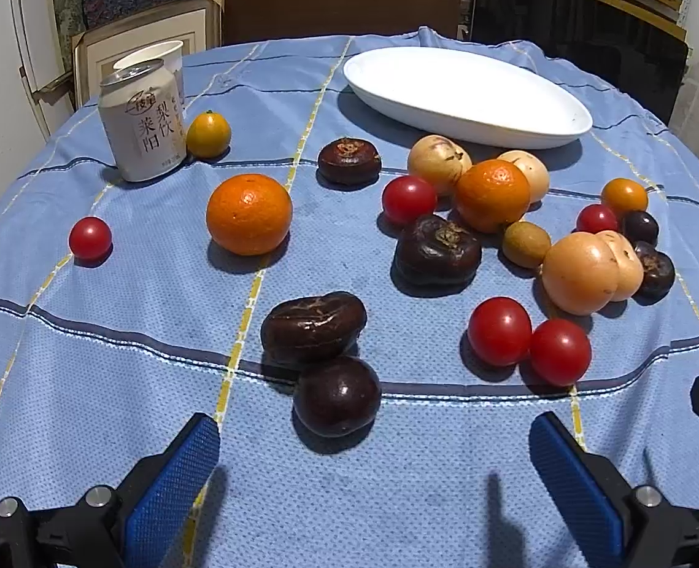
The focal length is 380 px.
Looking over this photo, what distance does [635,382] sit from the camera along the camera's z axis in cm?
14.3

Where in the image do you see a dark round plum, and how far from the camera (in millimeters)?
[336, 396], 126 millimeters

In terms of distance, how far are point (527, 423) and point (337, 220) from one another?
154mm

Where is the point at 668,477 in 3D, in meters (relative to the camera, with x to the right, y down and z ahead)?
(0.150, 0.089, 0.113)

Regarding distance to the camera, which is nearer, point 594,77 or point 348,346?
point 348,346

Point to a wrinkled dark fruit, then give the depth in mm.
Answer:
[313, 325], 139 mm

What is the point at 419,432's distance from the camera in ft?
0.463

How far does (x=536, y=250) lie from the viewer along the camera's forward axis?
0.607 ft

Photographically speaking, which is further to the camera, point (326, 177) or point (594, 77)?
point (594, 77)

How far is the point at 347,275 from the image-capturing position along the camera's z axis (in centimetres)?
19.7

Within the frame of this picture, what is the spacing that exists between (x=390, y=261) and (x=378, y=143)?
0.134 m

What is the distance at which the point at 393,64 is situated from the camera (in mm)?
390

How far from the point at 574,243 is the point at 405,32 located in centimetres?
129.0

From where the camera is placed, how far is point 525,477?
12.4cm

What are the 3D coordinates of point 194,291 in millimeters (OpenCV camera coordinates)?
(-84, 3, 192)

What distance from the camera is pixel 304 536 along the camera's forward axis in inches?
4.47

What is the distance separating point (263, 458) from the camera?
134mm

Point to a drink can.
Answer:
(143, 118)

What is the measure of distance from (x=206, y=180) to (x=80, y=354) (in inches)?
6.04

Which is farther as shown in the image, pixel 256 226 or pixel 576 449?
pixel 256 226
